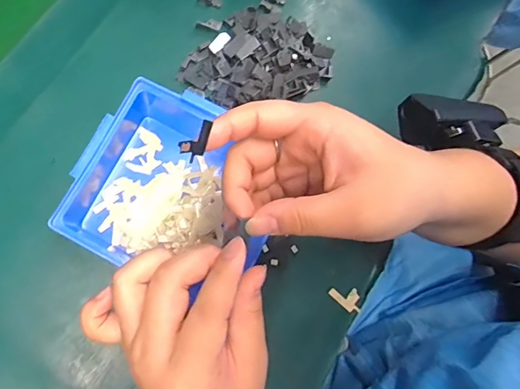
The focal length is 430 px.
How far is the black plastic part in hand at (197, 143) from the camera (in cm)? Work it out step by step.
Endpoints: (180, 153), (213, 123)
Actual size ≈ 2.3 cm
Apparent size = sqrt((213 - 180)^2 + (153 - 123)^2) = 45 px
Depth = focal length * actual size / apparent size = 430 * 2.3 / 45 = 22.0 cm
